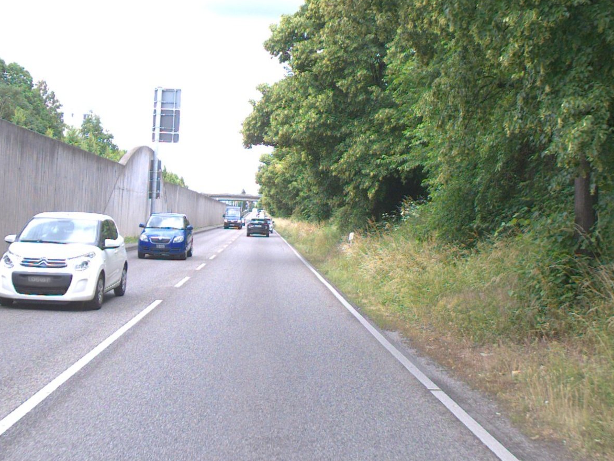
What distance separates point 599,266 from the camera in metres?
10.7

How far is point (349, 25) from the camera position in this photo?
37.9 ft

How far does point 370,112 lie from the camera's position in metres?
29.0

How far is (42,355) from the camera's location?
8.86 metres

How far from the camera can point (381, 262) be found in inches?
774

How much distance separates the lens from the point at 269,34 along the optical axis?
3176cm

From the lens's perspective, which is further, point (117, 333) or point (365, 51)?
point (365, 51)

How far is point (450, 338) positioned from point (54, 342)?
16.6ft

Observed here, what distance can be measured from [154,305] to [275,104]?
1711cm

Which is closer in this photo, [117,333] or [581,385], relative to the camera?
[581,385]

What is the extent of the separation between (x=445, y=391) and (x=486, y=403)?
2.05 feet

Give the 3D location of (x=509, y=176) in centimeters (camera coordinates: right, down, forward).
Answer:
(408, -104, 1724)

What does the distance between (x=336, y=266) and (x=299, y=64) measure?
7.56 metres

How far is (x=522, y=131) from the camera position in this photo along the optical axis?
32.2 feet

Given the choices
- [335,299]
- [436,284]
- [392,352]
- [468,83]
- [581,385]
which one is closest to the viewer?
[581,385]

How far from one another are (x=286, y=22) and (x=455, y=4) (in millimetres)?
22315

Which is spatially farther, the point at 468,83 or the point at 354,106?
the point at 354,106

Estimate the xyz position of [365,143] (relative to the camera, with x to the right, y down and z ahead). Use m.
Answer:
(1.94, -2.77, 28.24)

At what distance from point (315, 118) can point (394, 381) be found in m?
20.6

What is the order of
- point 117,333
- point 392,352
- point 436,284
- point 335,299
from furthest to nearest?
point 335,299 → point 436,284 → point 117,333 → point 392,352

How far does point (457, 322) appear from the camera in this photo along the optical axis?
1130cm

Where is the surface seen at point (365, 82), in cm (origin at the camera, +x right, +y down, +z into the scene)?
(192, -467, 2804)

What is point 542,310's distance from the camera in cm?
1068
